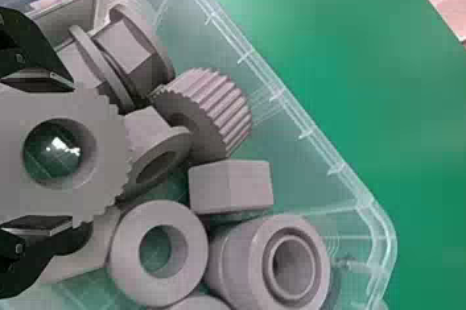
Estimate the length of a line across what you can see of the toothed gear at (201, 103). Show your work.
True size ≈ 9.4 cm
Edges: (181, 74), (234, 150)
Apparent size = √((234 - 181)² + (150 - 74)²) = 93 px
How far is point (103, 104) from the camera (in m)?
0.210
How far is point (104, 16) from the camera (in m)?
0.312
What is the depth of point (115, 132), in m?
0.217
